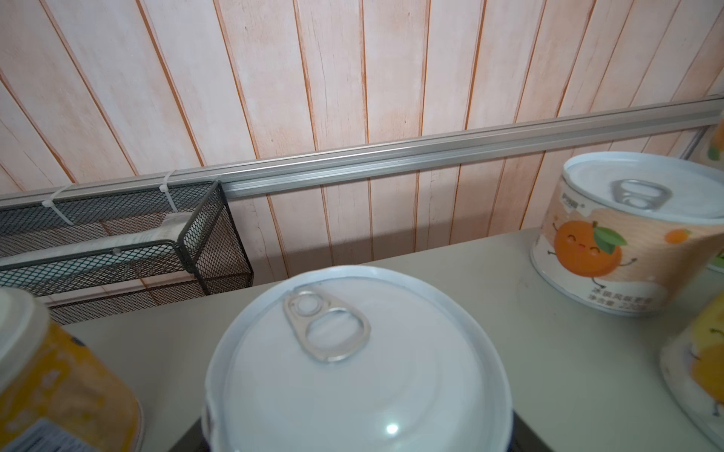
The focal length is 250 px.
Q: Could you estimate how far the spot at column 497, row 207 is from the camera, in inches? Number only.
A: 17.1
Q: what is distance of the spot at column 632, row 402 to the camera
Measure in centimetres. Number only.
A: 11.3
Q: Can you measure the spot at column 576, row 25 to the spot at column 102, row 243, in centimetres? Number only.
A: 53.5
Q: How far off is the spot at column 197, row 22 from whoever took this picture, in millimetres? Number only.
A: 246
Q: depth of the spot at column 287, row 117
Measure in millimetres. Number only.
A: 304
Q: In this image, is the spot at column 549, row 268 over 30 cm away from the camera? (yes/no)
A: No.
